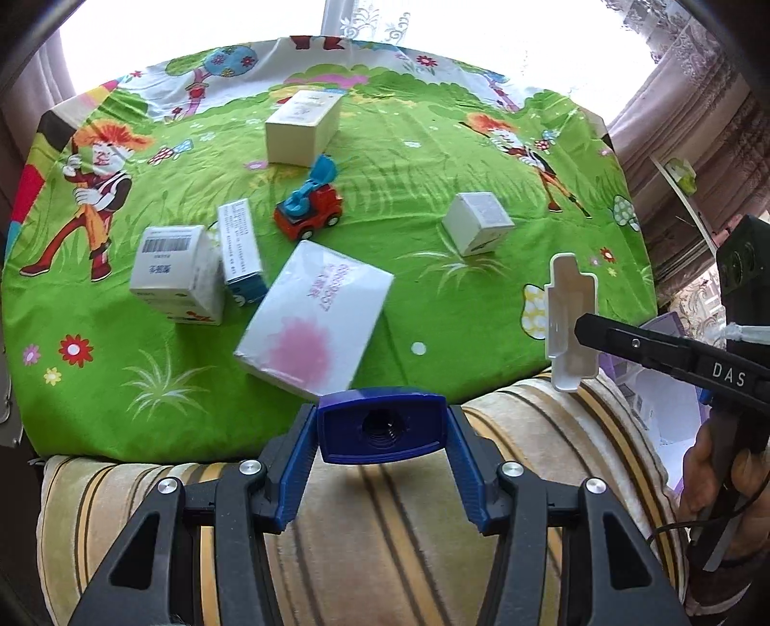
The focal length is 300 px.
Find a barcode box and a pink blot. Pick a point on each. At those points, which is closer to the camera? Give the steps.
Barcode box: at (176, 271), depth ≈ 12.2 cm
Pink blot: at (301, 353), depth ≈ 15.7 cm
Compare the depths: 12.2 < 15.7
Closer to the camera: barcode box
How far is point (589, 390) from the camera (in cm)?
17.0
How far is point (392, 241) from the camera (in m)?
0.241
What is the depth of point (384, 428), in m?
0.115
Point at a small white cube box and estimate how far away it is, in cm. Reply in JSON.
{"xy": [476, 222], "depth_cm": 21.6}
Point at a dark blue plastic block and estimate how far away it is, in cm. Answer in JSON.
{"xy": [382, 433], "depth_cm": 11.4}
